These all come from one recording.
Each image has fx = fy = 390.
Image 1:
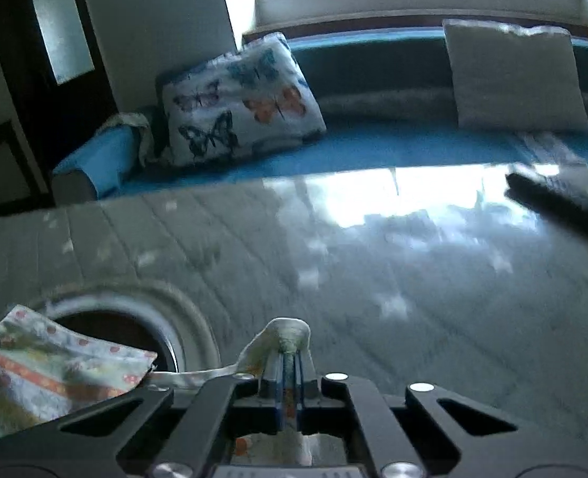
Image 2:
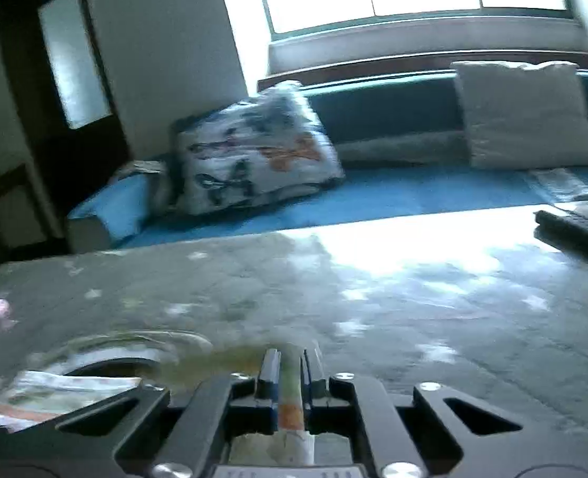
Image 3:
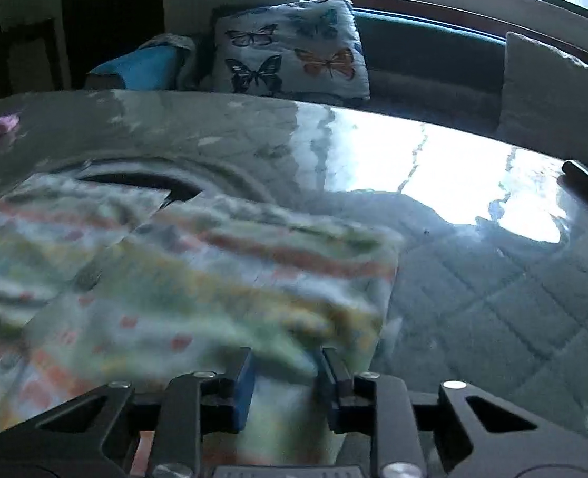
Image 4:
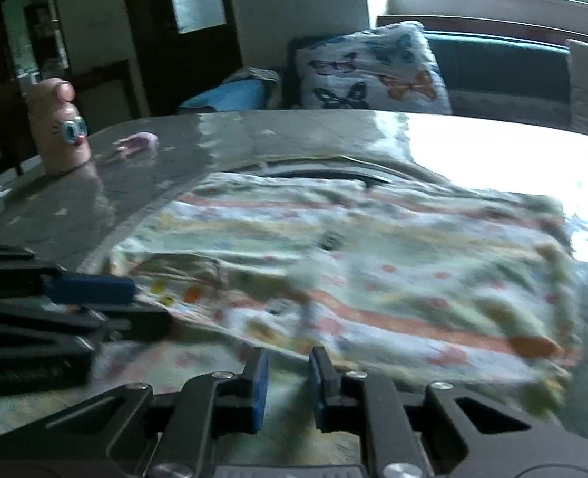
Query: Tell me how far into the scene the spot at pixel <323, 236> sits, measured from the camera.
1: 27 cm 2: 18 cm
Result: 1: 27 cm
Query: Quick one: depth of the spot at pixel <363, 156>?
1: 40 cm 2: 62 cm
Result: 1: 40 cm
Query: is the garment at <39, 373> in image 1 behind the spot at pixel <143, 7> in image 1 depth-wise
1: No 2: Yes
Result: 1: No
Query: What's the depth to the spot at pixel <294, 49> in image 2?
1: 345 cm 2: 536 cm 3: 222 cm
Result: 3: 222 cm
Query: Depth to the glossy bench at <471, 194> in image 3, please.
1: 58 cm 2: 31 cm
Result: 2: 31 cm
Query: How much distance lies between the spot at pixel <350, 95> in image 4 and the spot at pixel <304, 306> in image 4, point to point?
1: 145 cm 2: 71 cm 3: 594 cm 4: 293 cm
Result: 1: 145 cm
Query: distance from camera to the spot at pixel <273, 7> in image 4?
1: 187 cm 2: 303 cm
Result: 1: 187 cm
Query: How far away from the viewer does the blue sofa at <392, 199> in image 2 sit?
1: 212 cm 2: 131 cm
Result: 2: 131 cm
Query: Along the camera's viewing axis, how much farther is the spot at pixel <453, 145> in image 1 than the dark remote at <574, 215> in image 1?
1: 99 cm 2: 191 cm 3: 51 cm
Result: 1: 99 cm
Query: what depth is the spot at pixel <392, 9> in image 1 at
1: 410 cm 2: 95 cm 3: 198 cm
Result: 3: 198 cm
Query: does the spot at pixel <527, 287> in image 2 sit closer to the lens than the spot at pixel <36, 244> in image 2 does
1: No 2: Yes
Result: 2: Yes
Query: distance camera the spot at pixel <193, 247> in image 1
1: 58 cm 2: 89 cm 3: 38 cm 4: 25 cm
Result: 3: 38 cm
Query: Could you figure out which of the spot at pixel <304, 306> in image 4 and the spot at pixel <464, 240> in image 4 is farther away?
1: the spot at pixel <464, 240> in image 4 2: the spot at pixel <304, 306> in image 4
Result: 1: the spot at pixel <464, 240> in image 4
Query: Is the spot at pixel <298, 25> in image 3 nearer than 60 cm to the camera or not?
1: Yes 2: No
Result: 2: No
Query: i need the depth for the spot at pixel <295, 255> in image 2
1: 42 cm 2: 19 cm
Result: 1: 42 cm
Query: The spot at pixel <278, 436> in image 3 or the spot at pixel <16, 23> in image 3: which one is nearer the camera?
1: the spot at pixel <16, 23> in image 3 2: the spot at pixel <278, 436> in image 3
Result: 2: the spot at pixel <278, 436> in image 3
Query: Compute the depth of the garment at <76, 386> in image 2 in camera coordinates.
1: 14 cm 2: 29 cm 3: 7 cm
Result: 2: 29 cm
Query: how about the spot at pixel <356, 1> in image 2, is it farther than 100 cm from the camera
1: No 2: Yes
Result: 2: Yes
